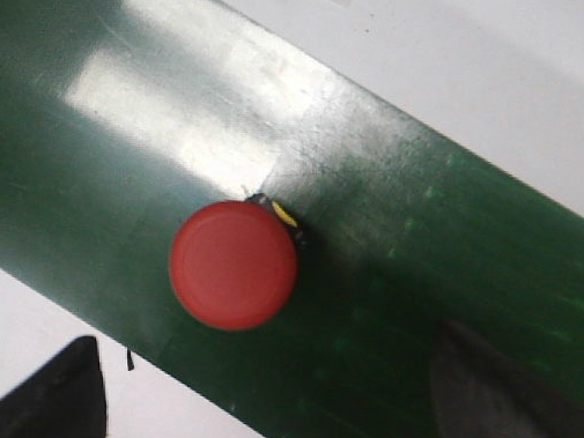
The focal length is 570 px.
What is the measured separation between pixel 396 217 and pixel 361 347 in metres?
0.055

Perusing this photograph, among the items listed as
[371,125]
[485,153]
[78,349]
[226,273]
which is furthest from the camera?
[485,153]

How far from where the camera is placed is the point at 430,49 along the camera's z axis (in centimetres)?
30.6

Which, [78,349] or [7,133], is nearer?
[78,349]

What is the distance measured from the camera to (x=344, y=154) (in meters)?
0.238

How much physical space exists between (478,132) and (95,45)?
0.639ft

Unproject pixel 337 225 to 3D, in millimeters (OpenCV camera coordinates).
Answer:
(19, 3, 238)

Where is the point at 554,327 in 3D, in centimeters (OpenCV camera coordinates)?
(10.4, 4.3, 23.5)

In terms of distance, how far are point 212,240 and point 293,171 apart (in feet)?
0.381

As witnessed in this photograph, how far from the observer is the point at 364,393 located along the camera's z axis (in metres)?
0.238

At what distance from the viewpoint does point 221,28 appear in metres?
0.240

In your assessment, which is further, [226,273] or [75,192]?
[75,192]

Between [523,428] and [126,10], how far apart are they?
0.224m

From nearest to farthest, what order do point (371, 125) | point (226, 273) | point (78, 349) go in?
point (78, 349) < point (226, 273) < point (371, 125)

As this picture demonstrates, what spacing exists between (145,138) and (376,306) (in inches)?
4.76

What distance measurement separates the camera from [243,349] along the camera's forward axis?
23.9cm

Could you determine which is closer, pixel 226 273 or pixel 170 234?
pixel 226 273

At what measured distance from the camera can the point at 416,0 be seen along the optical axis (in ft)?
1.007

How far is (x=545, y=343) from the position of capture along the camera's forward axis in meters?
0.235

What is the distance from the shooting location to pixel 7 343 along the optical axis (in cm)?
31.9

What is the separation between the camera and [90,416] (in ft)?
0.334

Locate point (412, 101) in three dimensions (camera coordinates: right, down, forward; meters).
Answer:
(0.063, -0.062, 0.306)

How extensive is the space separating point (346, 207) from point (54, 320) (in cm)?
18.7
